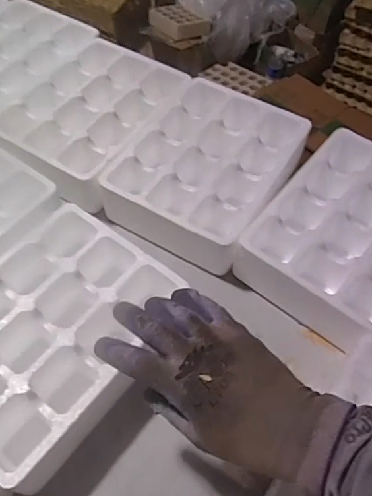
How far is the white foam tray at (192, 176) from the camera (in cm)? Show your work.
Edge pixels: (247, 96), (150, 242)
Physical size: about 23.1 cm
Size in pixels = sqrt((247 - 150)^2 + (242 - 96)^2) = 175 px
Focal length: about 450 px
Depth = focal length * physical size / size in pixels = 450 * 23.1 / 175 = 59.4 cm
